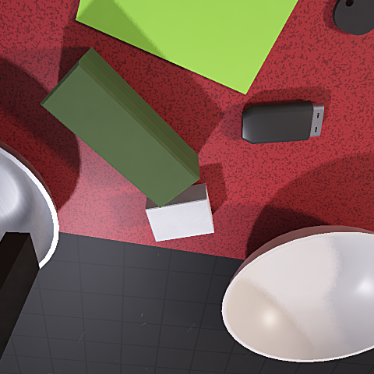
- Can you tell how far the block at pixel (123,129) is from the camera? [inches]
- 7.3 in from the camera.
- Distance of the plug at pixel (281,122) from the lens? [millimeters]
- 209 mm.
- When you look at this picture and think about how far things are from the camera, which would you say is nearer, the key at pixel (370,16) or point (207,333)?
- The key at pixel (370,16), by the look of it.
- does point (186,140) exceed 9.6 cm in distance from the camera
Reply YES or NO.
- YES.
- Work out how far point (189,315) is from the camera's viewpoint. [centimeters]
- It's roughly 32.8 cm from the lens.
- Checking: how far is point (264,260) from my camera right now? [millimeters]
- Roughly 280 mm from the viewpoint.
